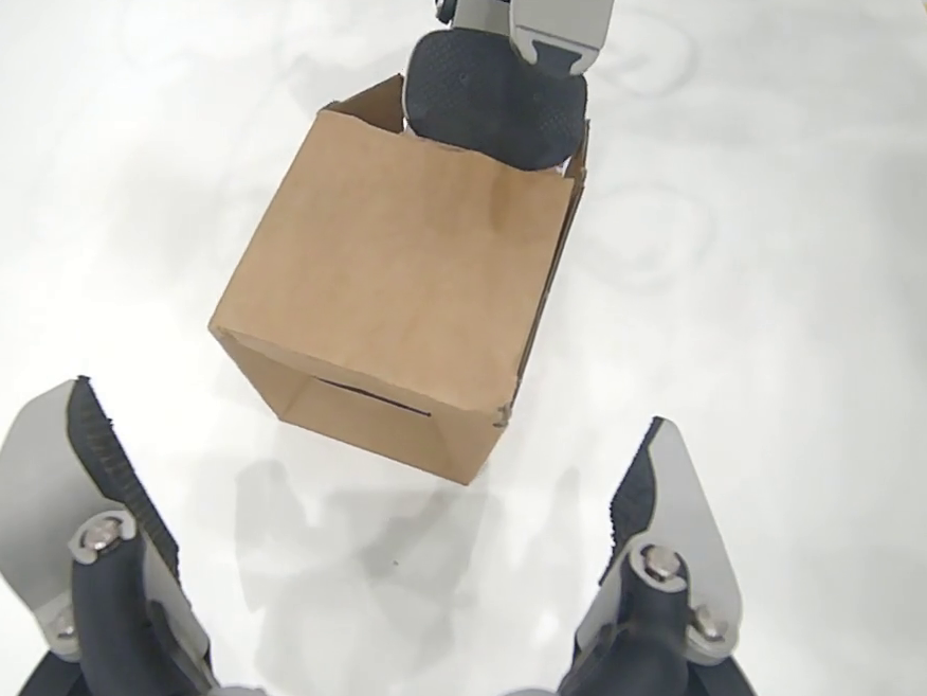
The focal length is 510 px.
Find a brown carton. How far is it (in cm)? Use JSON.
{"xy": [379, 308], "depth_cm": 13.4}
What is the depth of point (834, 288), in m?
0.223
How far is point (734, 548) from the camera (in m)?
0.187
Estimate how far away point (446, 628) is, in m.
0.179
